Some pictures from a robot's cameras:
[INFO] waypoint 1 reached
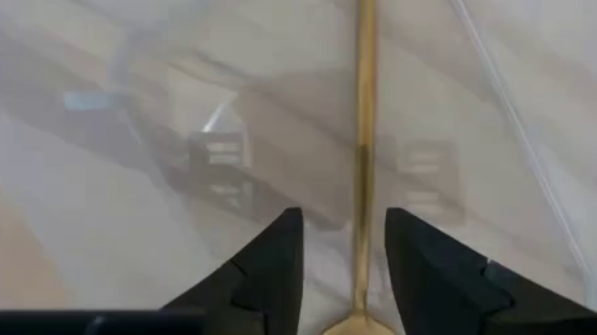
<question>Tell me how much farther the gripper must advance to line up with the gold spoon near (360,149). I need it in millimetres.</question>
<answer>45 mm ahead.</answer>
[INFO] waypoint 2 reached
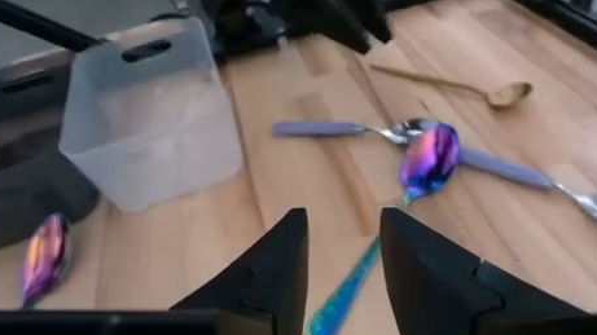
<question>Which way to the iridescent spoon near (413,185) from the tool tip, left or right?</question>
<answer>Hmm, right.</answer>
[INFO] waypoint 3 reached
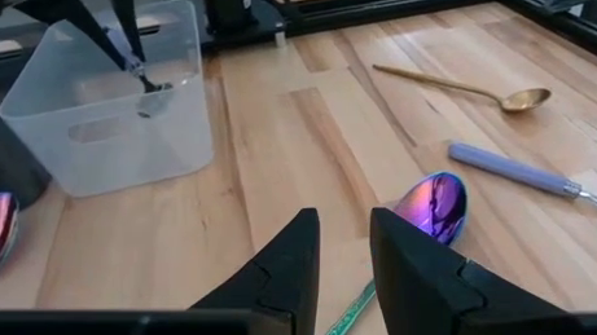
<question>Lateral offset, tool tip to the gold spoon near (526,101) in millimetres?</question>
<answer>Estimate: 184 mm right.</answer>
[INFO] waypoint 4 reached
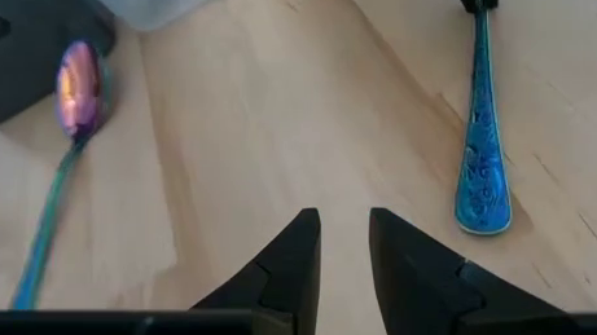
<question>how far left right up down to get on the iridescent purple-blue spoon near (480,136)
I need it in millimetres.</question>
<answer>Translate 60 mm right and 0 mm up.</answer>
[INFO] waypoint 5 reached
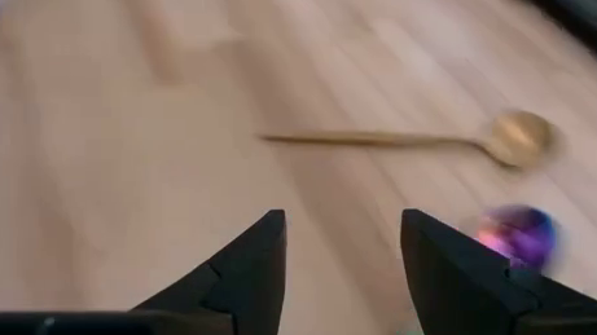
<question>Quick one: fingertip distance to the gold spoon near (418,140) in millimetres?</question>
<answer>Looks like 167 mm.</answer>
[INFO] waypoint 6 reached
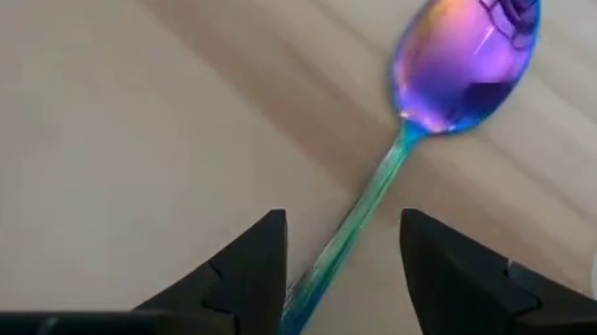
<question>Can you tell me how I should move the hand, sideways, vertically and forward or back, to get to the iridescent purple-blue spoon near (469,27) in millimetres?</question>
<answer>Travel 45 mm right, 45 mm up and 57 mm forward.</answer>
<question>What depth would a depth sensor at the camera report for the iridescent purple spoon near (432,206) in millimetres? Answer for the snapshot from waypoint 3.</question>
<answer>The depth is 259 mm.</answer>
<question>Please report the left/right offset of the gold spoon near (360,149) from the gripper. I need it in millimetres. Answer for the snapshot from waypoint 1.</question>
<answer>Around 7 mm right.</answer>
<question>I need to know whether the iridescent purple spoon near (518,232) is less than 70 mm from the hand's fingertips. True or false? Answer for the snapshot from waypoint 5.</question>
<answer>False.</answer>
